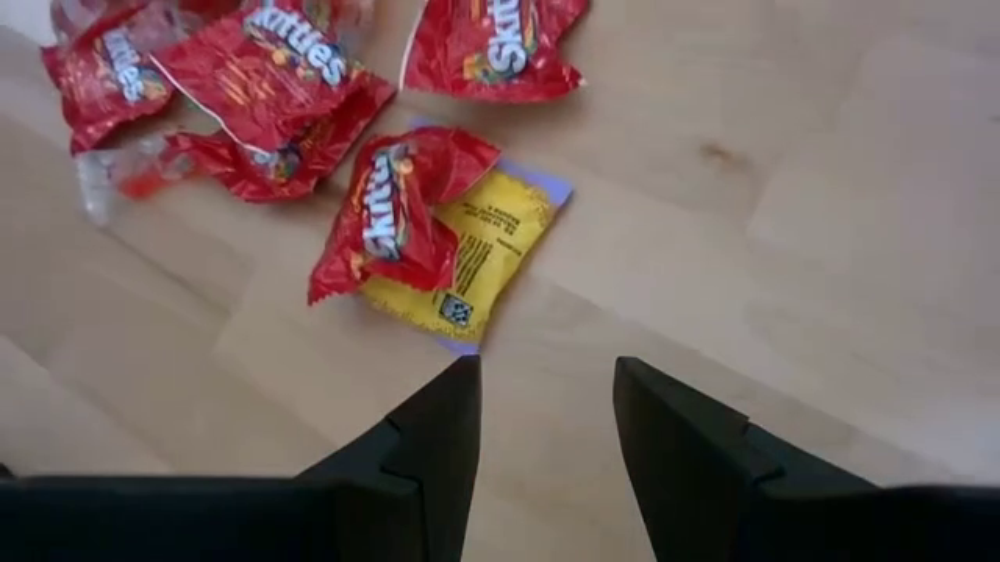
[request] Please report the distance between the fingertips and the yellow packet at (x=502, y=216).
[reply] ~92 millimeters
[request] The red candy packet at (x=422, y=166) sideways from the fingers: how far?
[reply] left by 40 millimeters
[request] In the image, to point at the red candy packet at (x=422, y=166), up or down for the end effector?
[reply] up
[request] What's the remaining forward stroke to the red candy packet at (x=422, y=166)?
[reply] ~89 millimeters
